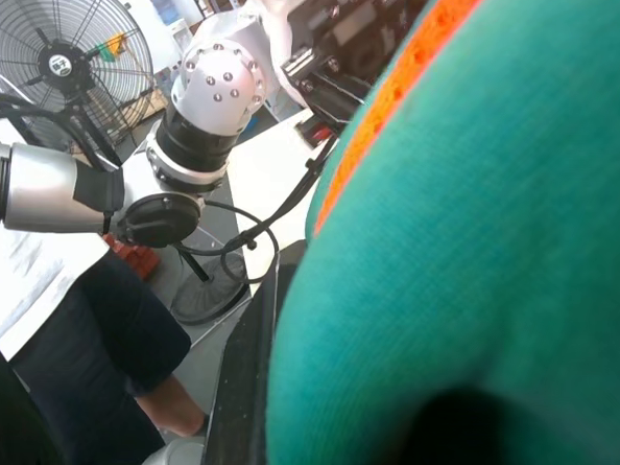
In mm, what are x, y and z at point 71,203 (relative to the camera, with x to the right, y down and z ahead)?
(-173, -21, 293)

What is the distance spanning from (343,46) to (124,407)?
70.4 centimetres

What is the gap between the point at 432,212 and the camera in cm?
5.3

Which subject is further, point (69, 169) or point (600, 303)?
point (69, 169)

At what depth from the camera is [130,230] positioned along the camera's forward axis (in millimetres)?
316

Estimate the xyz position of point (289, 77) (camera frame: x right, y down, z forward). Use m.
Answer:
(-0.008, -0.064, 0.171)

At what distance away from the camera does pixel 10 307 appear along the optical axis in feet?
1.745

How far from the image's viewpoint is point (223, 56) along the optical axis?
246 mm

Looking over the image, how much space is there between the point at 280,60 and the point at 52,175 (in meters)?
0.205

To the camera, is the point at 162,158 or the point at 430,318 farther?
the point at 162,158

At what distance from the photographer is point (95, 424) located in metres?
0.613

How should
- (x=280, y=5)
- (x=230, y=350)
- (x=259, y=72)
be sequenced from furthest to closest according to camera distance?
(x=259, y=72), (x=280, y=5), (x=230, y=350)

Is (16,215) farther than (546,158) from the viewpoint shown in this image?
Yes

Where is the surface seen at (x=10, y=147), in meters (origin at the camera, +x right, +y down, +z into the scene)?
(-0.208, -0.059, 0.278)

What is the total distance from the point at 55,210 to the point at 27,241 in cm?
30.9

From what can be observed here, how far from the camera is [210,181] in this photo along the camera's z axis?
0.313 m

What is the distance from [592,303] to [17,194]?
323mm

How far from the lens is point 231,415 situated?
2.42 inches

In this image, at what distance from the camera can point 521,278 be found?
0.054 metres

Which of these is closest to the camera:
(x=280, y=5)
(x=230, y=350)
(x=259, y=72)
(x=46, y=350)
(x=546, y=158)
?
(x=546, y=158)

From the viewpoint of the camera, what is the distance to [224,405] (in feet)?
0.207

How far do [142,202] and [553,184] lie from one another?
30.1 cm

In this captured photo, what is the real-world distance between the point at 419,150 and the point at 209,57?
22.9 cm
